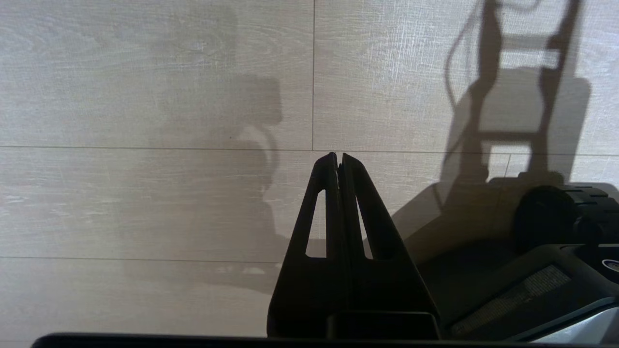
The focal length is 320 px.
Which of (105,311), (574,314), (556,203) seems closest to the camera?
(574,314)

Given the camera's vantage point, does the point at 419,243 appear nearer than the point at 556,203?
No

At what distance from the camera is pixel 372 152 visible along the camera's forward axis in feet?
1.47

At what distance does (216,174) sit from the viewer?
0.47m

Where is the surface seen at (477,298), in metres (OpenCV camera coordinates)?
(0.170, 0.126, 0.318)

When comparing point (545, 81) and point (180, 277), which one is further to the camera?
point (180, 277)

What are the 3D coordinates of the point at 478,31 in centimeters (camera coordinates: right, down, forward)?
(20.7, -17.8, 38.7)

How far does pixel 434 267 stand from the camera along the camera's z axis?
0.48 m

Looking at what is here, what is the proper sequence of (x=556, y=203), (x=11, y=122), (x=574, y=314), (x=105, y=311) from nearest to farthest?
1. (x=574, y=314)
2. (x=556, y=203)
3. (x=11, y=122)
4. (x=105, y=311)

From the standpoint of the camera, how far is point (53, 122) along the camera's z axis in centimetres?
44.0

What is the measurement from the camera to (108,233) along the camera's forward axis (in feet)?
1.67

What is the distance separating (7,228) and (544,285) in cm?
74.2

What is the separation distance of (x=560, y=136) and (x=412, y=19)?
0.27 m

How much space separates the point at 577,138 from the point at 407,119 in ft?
0.80

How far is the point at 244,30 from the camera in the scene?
391 mm

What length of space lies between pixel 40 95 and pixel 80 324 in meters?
0.42

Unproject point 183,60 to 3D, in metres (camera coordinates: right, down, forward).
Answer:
(-0.166, -0.150, 0.405)

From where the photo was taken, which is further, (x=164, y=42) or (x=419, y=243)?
(x=419, y=243)

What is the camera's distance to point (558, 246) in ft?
1.00

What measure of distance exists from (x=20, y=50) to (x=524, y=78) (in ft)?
2.15

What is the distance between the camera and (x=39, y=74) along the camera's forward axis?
41.5 centimetres

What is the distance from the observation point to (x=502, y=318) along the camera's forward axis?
284 mm

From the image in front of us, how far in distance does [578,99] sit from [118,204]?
677mm
